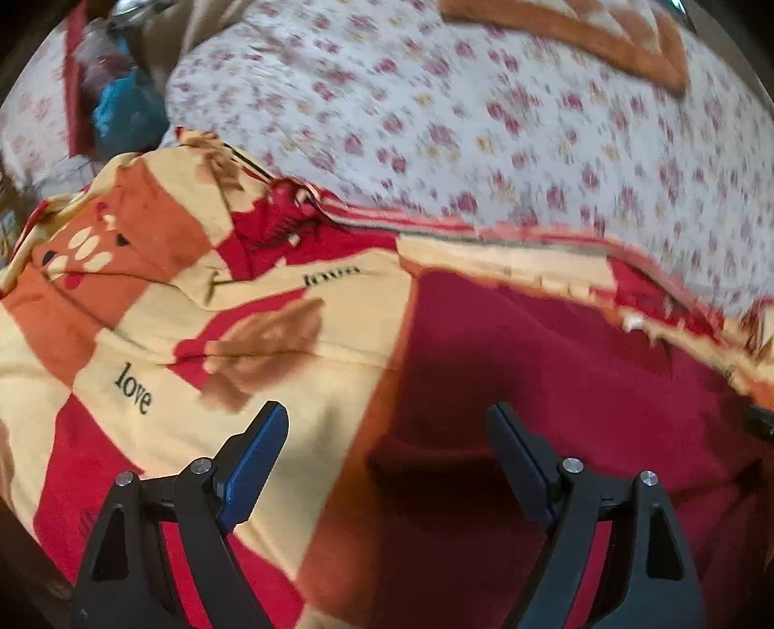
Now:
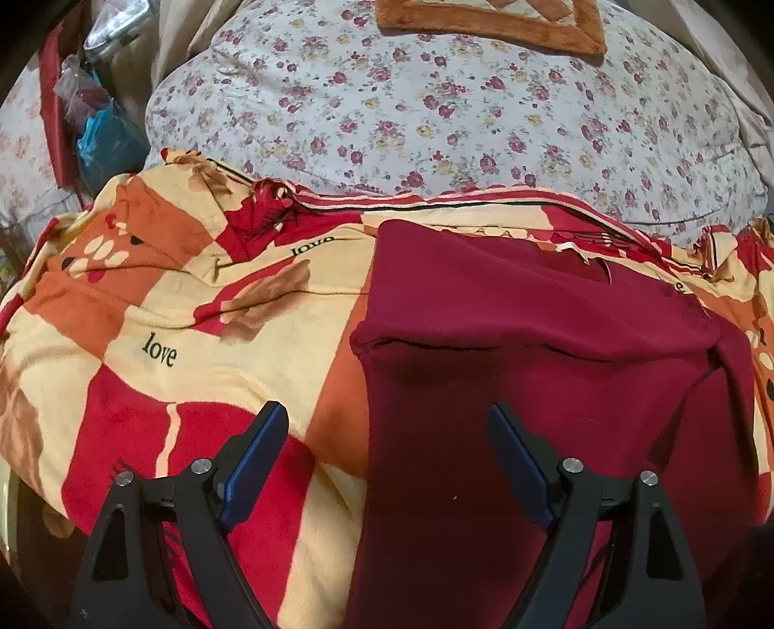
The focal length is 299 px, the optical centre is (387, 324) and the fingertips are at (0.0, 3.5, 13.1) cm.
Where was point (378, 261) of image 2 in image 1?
[412, 315]
